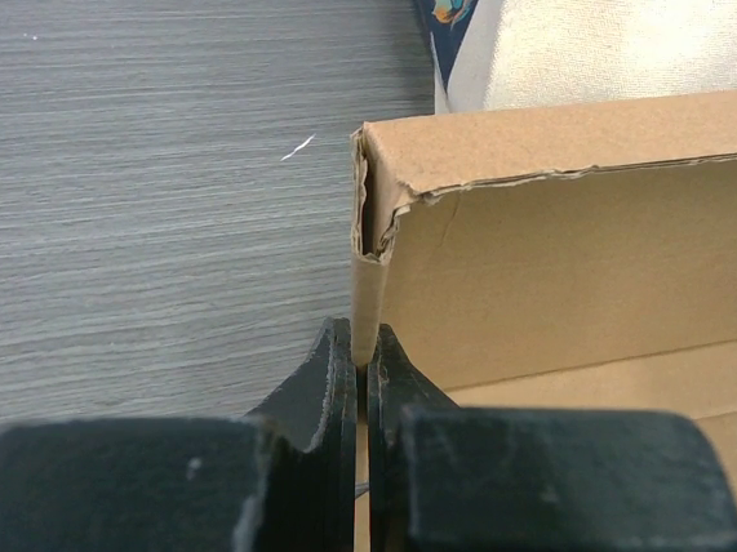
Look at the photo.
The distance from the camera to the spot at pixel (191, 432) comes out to 3.4 centimeters.
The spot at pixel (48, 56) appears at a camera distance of 28.7 centimeters.
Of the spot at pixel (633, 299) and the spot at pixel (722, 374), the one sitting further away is the spot at pixel (722, 374).
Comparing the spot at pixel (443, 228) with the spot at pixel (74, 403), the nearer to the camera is the spot at pixel (443, 228).
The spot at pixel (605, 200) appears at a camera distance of 13.0 centimeters.
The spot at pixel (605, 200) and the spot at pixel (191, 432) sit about 12.5 centimeters from each other.
